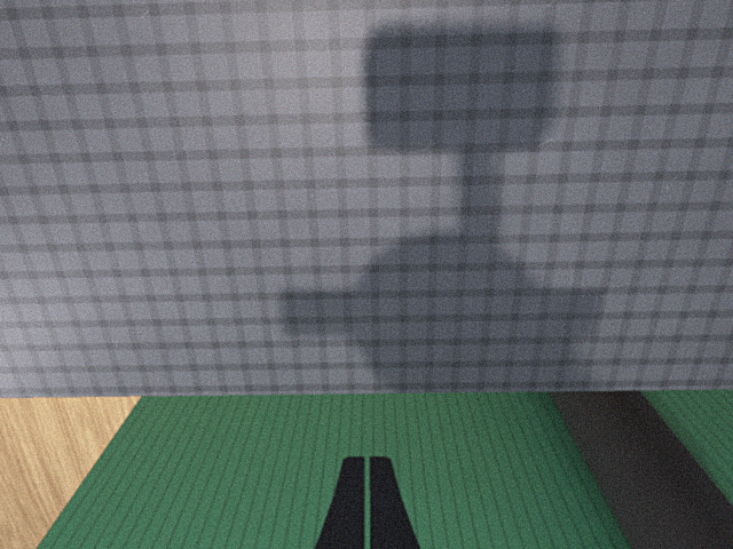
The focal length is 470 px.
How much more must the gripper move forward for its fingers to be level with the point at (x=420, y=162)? 144 mm forward.
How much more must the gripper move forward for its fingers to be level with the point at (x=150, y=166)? 146 mm forward.
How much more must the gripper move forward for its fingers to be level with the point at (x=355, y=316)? 142 mm forward.
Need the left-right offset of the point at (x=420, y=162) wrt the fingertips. 25 mm right, roughly.
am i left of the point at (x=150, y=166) No.
